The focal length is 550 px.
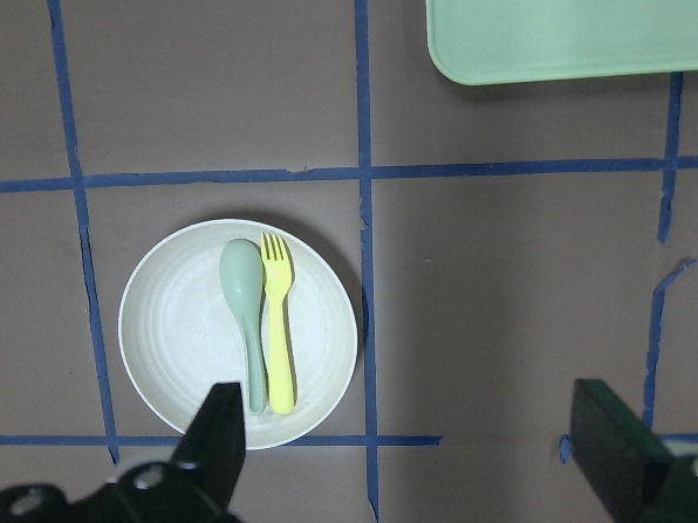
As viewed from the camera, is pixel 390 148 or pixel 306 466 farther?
pixel 306 466

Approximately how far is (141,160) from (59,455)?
11.54 inches

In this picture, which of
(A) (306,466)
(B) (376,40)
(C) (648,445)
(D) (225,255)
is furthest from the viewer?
(A) (306,466)

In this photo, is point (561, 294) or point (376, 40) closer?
point (376, 40)

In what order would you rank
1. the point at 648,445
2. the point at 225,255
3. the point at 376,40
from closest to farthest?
the point at 648,445 → the point at 376,40 → the point at 225,255

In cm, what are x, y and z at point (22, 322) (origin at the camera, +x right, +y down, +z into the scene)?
(-28.9, 5.4, 49.5)

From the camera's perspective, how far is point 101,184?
1.514 ft

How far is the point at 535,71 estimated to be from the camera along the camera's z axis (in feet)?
1.340

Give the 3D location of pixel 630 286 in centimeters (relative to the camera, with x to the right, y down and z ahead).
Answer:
(23.1, 2.0, 44.2)

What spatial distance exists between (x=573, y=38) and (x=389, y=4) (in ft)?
0.457

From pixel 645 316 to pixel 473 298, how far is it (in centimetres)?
14.3

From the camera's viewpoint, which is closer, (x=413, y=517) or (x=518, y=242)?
(x=518, y=242)

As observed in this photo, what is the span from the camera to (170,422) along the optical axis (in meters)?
0.479

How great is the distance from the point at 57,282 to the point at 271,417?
21.9 centimetres

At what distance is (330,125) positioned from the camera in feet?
1.427

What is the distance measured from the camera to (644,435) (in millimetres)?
111

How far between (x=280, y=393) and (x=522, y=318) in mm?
215

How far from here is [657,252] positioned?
17.07 inches

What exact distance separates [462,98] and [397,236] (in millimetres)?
119

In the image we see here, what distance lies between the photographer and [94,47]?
17.21 inches

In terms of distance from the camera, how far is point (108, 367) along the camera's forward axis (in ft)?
1.637

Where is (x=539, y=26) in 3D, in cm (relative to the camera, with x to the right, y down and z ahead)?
(14.1, -17.5, 40.2)

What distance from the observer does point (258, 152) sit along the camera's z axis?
0.445 metres
